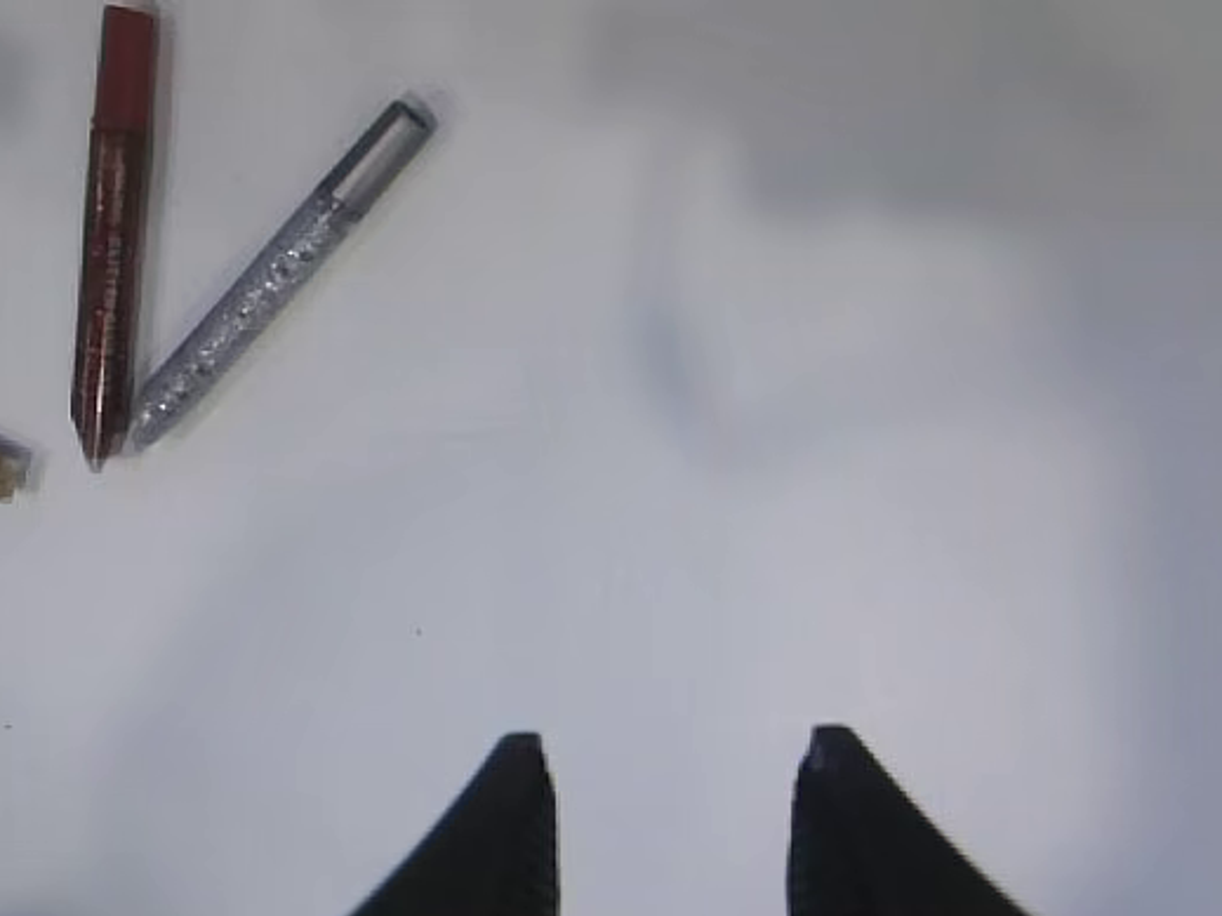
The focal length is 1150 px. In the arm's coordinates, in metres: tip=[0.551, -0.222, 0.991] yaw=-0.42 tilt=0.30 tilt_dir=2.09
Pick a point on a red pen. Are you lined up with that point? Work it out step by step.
Red pen: at (130, 34)
Spot straight below the gripper: (830, 442)
Gap right in the image ≈ -0.198 m
Gap up in the image ≈ 0.105 m
Image right, in the arm's axes = (cos(yaw), sin(yaw)) = (cos(-0.42), sin(-0.42)) = (0.913, -0.408)
Image up, in the arm's axes = (-sin(yaw), cos(yaw)) = (0.408, 0.913)
Move = gap right * image right + gap up * image up = -0.198 * (0.913, -0.408) + 0.105 * (0.408, 0.913) = (-0.138, 0.177) m
Target = tip + move = (0.551, -0.222) + (-0.138, 0.177) = (0.413, -0.045) m
Distance to move = sqrt((-0.138)^2 + 0.177^2) = 0.224 m
Lined up (within 0.02 m)? 0.224 >= 0.02, so no
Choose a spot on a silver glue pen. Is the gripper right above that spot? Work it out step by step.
Silver glue pen: at (311, 234)
Spot straight below the gripper: (830, 442)
Gap right in the image ≈ -0.142 m
Gap up in the image ≈ 0.053 m
Image right, in the arm's axes = (cos(yaw), sin(yaw)) = (cos(-0.42), sin(-0.42)) = (0.913, -0.408)
Image up, in the arm's axes = (-sin(yaw), cos(yaw)) = (0.408, 0.913)
Move = gap right * image right + gap up * image up = -0.142 * (0.913, -0.408) + 0.053 * (0.408, 0.913) = (-0.108, 0.106) m
Target = tip + move = (0.551, -0.222) + (-0.108, 0.106) = (0.443, -0.116) m
Distance to move = sqrt((-0.108)^2 + 0.106^2) = 0.151 m
Lined up (within 0.02 m)? 0.151 >= 0.02, so no
